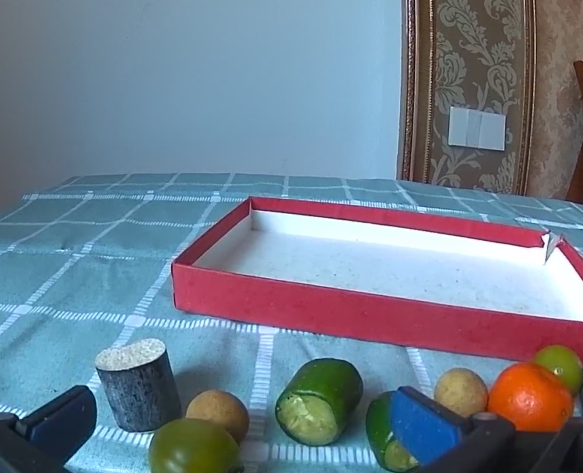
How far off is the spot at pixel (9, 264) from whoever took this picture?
351 mm
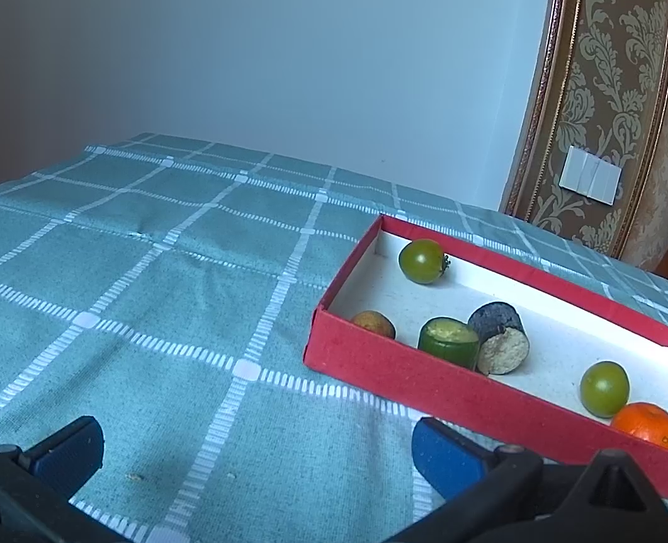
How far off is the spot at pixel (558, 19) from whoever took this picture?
735 mm
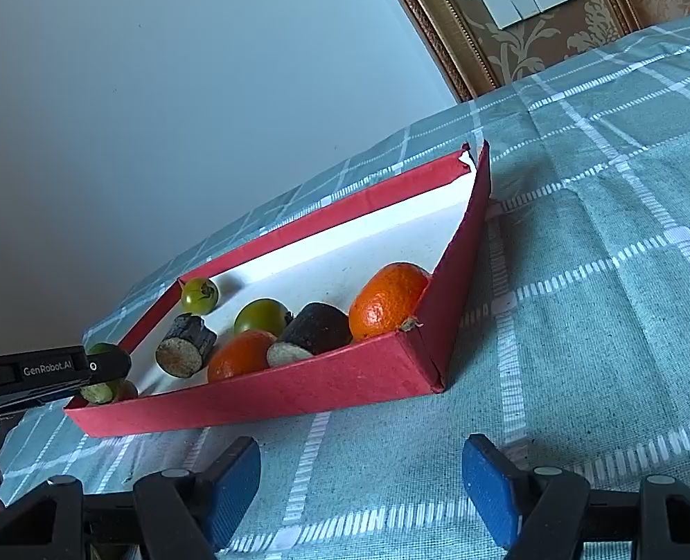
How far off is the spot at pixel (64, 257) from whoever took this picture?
1018 mm
